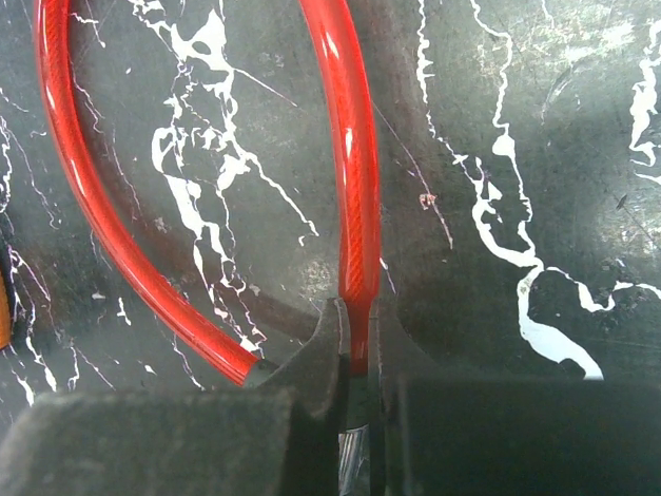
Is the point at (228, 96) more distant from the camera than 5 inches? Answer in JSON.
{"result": true}
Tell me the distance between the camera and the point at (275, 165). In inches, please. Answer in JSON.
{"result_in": 7.4}
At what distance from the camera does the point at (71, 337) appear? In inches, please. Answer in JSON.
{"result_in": 11.3}
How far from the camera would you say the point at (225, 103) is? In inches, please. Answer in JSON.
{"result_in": 7.5}
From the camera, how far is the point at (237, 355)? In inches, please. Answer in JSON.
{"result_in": 7.6}
